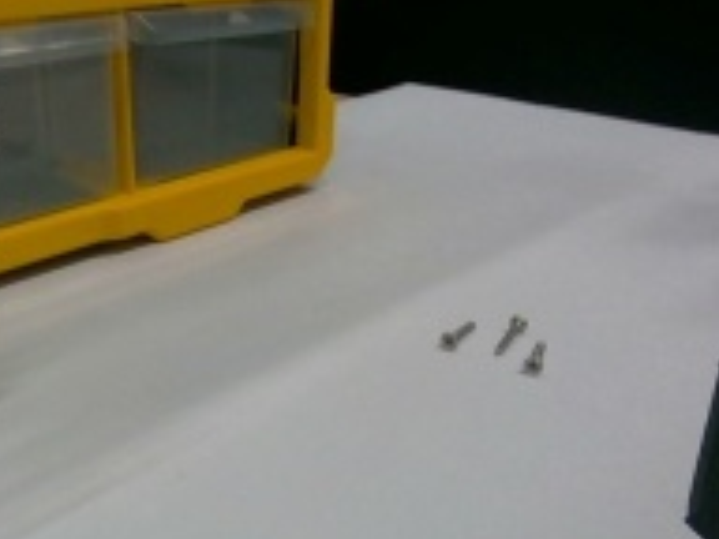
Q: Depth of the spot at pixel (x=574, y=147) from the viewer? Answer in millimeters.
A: Depth: 590mm.
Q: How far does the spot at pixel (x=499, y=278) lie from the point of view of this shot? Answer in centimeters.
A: I'd say 38.1cm.
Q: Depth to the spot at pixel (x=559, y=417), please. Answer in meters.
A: Roughly 0.280m.
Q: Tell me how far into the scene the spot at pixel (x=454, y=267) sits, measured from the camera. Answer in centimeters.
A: About 38.7cm from the camera.
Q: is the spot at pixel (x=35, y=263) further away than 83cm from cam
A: no
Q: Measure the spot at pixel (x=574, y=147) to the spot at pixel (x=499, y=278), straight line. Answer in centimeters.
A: About 24.0cm, straight-line.
